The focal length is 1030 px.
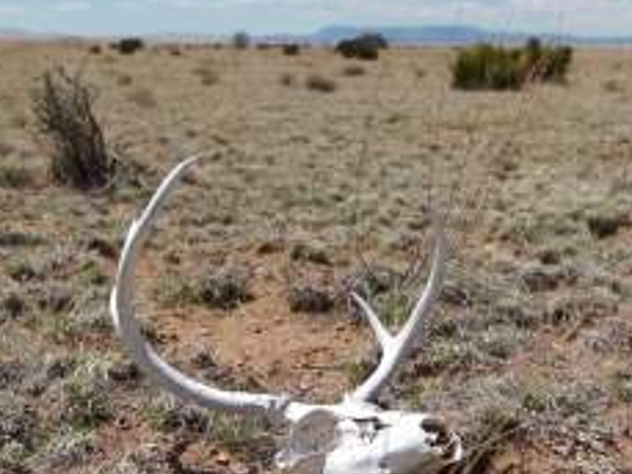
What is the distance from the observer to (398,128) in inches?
686

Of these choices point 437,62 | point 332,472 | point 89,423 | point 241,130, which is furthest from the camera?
point 437,62

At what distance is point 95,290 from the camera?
7.22m

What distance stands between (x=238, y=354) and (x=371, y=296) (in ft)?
3.55

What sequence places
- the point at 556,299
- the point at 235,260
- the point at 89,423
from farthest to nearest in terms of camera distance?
the point at 235,260
the point at 556,299
the point at 89,423

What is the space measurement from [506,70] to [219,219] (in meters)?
17.8

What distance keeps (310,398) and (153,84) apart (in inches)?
994

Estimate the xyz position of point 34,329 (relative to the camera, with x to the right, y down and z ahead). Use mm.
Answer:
(-1694, 546, 6466)

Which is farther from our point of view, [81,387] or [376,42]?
[376,42]

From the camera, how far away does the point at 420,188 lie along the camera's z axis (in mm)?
11261

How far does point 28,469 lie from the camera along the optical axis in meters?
4.53

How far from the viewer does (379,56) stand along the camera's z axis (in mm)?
49247

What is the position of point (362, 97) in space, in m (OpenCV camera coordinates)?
(1.16, -3.37, 24.48)

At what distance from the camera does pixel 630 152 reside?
574 inches

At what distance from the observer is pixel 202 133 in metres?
16.7

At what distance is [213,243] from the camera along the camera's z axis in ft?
28.3

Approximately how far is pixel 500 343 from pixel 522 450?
145 cm

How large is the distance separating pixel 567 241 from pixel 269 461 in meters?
4.80

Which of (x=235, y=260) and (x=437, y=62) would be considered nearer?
(x=235, y=260)

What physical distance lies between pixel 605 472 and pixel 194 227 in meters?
5.60

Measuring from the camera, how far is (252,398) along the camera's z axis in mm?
4062

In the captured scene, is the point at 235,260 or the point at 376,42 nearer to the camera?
the point at 235,260

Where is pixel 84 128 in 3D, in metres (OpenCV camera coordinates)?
(-2.52, -1.22, 11.43)
